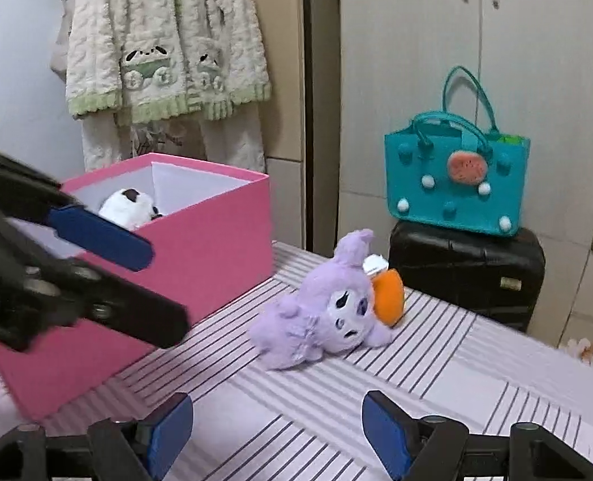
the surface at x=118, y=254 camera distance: 20 centimetres
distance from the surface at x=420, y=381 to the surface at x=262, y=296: 18 centimetres
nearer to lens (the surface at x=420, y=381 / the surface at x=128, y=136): The surface at x=420, y=381
